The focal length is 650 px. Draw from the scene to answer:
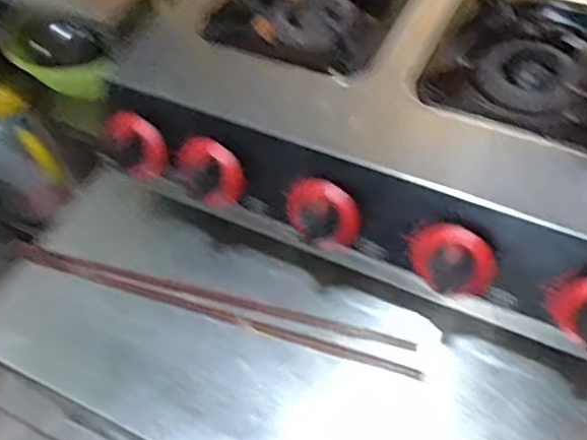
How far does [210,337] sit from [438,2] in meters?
0.38

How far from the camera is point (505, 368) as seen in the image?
558mm

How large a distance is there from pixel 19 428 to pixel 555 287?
1.19 m

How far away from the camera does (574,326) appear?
0.47 metres

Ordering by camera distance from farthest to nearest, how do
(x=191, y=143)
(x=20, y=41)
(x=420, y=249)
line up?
(x=20, y=41)
(x=191, y=143)
(x=420, y=249)

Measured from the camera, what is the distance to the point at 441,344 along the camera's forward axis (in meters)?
0.57

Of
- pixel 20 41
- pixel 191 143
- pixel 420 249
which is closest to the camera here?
pixel 420 249

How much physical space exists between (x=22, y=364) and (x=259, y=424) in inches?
8.93

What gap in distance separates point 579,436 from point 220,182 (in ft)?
1.19

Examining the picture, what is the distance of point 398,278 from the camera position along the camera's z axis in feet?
1.83

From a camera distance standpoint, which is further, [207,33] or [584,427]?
[207,33]

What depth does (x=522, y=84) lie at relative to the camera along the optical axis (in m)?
0.58

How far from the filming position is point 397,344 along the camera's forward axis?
0.58 metres

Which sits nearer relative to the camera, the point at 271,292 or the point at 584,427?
the point at 584,427

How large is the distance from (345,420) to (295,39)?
1.202 feet

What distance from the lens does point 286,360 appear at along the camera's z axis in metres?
0.58

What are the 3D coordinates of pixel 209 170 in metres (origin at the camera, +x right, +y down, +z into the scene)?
(-0.072, -0.043, 0.557)

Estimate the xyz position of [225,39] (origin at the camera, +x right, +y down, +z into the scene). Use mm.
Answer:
(-64, -172, 617)

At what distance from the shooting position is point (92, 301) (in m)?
0.63

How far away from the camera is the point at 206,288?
617 millimetres

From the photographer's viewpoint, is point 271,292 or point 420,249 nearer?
point 420,249

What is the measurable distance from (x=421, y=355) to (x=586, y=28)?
33.6 centimetres

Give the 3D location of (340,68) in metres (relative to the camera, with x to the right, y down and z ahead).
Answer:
(0.042, -0.136, 0.584)
